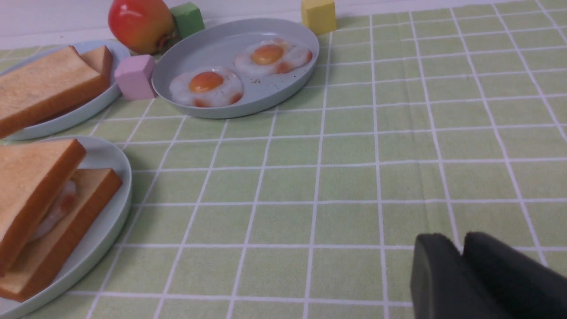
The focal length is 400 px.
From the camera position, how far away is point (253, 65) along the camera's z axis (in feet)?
1.487

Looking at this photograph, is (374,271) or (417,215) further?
(417,215)

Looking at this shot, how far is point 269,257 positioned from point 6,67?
527mm

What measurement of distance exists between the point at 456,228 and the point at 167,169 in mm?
242

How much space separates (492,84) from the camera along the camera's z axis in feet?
1.240

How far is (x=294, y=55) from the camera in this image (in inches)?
17.71

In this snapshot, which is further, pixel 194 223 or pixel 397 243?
pixel 194 223

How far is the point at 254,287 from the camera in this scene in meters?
0.263

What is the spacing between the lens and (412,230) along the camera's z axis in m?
0.277

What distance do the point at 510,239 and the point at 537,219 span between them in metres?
0.027

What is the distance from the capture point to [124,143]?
0.398m

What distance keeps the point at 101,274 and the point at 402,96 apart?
29.8 centimetres

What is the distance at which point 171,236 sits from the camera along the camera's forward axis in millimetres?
304

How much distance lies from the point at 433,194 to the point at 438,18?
0.283 meters

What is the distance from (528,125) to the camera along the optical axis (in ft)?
1.091

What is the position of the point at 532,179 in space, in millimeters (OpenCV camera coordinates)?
(174, 9, 293)

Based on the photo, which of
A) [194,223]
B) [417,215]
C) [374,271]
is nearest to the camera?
[374,271]

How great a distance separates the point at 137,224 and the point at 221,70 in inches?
8.33

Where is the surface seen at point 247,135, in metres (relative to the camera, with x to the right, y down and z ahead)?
(-0.042, -0.029, 0.377)

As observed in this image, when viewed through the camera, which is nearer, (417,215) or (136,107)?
(417,215)

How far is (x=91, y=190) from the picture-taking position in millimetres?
325

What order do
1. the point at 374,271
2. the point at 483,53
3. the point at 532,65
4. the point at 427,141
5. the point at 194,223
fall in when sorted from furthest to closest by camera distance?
the point at 483,53
the point at 532,65
the point at 427,141
the point at 194,223
the point at 374,271

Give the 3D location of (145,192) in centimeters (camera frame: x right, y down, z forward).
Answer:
(-12.5, 2.2, 34.3)
